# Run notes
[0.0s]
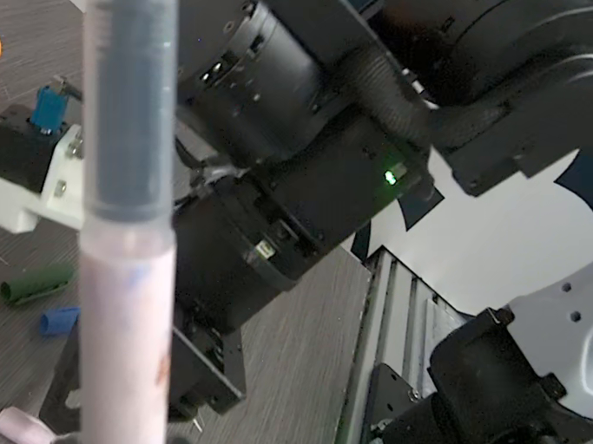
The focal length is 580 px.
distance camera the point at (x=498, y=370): 44.0 cm
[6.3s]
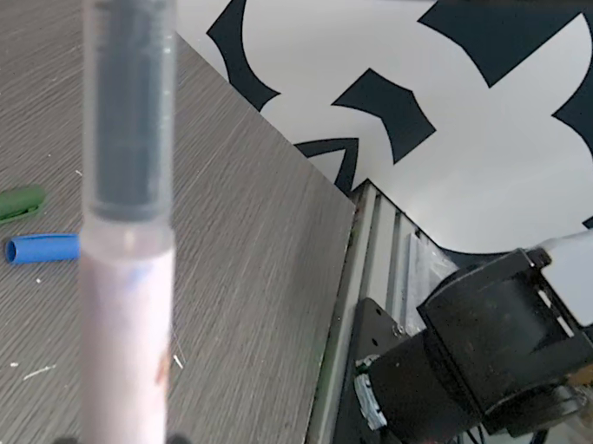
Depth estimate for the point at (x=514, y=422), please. 41.3 cm
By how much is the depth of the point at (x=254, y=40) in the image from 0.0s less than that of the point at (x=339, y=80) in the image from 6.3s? 51.8 cm
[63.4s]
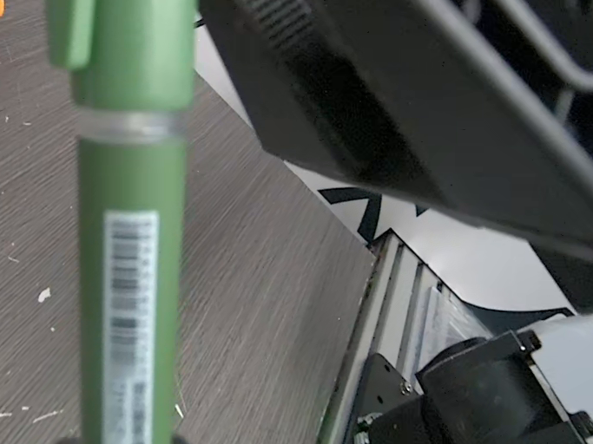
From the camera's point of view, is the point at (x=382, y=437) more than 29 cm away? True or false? true
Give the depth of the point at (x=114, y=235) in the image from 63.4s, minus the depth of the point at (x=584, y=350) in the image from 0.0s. -35.6 cm
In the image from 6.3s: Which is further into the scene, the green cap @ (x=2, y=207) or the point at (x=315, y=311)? the point at (x=315, y=311)
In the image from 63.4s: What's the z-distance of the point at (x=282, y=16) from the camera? 8.2 cm
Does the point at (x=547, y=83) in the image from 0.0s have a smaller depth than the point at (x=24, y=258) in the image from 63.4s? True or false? true
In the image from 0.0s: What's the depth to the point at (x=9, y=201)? 23.2 cm
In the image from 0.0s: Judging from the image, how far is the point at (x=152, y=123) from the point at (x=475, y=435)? 42.6 cm
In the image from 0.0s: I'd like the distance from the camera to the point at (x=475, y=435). 44.6 cm
